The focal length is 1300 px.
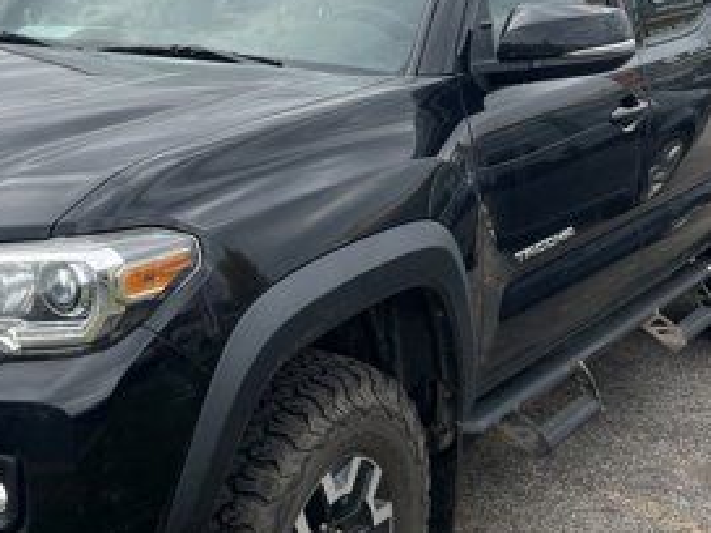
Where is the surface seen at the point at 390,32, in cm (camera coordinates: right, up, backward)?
(9, 59, -331)

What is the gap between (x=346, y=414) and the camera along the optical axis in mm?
2697

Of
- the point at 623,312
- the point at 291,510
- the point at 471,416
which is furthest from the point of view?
the point at 623,312

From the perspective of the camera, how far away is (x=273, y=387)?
105 inches

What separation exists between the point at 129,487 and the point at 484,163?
4.53ft

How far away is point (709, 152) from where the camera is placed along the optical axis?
15.9 feet

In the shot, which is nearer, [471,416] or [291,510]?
[291,510]

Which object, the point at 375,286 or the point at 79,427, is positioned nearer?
the point at 79,427

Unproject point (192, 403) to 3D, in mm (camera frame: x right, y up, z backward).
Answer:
(-294, -247, -2332)

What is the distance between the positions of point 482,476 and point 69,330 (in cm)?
248

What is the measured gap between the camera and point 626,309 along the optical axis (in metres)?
4.48

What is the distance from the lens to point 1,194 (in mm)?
2318

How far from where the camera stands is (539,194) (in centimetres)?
355

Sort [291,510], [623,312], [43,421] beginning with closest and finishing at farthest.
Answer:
[43,421] → [291,510] → [623,312]

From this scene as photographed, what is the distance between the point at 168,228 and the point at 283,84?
782 mm

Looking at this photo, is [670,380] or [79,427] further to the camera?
[670,380]

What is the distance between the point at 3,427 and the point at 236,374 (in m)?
0.44

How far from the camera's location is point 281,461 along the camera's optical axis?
256 cm

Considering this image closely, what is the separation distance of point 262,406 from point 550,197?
4.26 feet

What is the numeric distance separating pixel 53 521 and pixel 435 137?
134 centimetres

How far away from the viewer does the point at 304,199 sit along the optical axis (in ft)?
8.68

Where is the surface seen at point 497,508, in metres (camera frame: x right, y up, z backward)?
(0.44, -0.76, -4.21)

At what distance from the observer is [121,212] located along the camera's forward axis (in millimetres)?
2317
